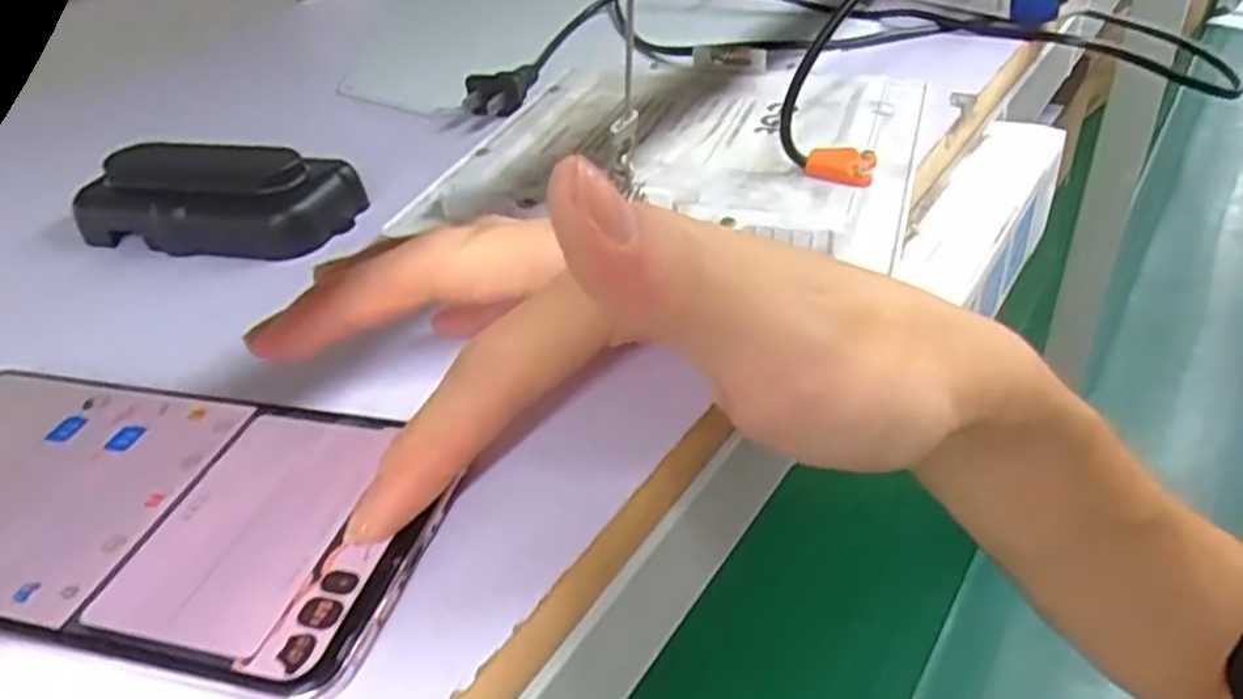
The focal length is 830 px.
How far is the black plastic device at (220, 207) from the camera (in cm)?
31.9
